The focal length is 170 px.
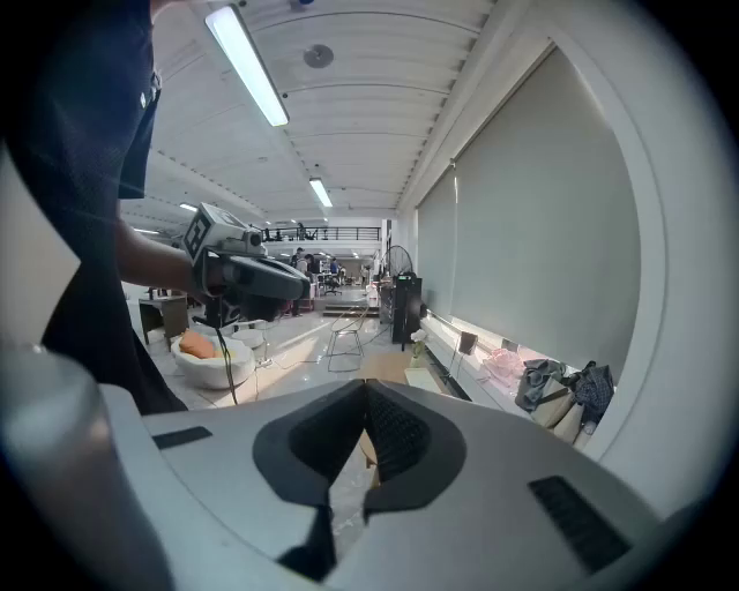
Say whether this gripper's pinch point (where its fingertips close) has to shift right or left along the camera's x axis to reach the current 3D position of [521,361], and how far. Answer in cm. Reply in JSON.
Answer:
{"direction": "right", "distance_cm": 120.1}

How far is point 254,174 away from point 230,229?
3676mm

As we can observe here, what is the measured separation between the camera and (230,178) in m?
2.46

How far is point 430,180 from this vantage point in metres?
2.54

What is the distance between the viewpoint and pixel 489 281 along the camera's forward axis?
140.9 cm

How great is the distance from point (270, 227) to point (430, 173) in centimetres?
508.8

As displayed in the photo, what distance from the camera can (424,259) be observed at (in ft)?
10.67

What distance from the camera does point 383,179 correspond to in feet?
10.07

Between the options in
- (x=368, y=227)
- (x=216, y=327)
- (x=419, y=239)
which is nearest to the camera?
(x=216, y=327)

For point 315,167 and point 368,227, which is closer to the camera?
point 315,167

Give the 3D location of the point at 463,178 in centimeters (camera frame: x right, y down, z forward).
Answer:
(115.7, -137.9, 171.5)

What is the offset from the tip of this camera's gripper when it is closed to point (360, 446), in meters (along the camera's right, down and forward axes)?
(-0.018, 0.542, 0.441)

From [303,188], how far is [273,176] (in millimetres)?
753

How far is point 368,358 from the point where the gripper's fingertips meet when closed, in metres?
1.29

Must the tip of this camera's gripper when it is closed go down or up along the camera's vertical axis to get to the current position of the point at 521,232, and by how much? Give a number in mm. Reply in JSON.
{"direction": "up", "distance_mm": 500}

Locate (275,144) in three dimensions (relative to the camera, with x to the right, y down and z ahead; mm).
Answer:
(-1209, -1955, 1723)

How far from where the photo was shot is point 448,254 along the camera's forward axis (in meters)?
2.23

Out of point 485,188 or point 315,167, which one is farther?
point 315,167

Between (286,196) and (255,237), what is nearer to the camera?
(255,237)

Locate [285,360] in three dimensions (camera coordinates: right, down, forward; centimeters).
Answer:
(-104.9, 87.5, 204.6)

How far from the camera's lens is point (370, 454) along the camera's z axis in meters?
0.51

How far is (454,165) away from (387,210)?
2.85 m

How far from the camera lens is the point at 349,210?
4.51 meters

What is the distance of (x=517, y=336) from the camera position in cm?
104.3

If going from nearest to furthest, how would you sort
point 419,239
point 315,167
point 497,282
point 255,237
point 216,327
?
point 216,327
point 255,237
point 497,282
point 315,167
point 419,239

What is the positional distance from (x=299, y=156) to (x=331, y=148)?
561 millimetres

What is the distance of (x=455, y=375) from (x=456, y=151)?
8.424 ft
